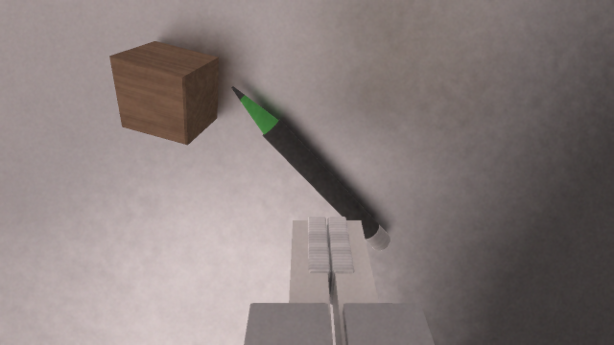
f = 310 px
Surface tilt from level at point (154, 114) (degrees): 0
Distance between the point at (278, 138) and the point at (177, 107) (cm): 5.2
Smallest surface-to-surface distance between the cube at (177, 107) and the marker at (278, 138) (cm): 1.0
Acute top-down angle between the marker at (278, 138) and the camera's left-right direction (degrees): 47
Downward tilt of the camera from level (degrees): 55
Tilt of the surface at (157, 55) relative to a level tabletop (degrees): 90
